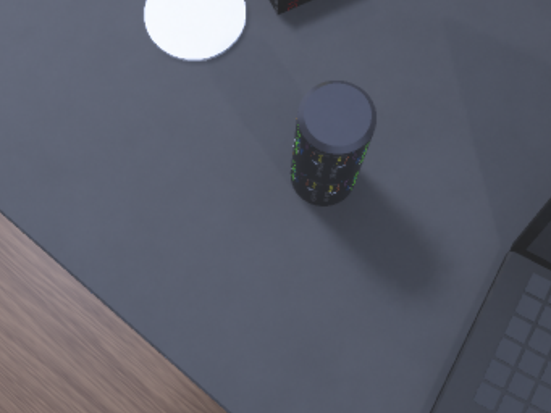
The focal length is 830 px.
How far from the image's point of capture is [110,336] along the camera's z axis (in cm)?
153.5

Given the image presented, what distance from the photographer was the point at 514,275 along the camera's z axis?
65.3 cm

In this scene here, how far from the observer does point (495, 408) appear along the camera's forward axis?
0.625 metres

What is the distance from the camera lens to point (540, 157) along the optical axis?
2.273 feet

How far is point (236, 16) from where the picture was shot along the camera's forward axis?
2.357 feet

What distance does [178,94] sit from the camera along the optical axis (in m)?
0.702
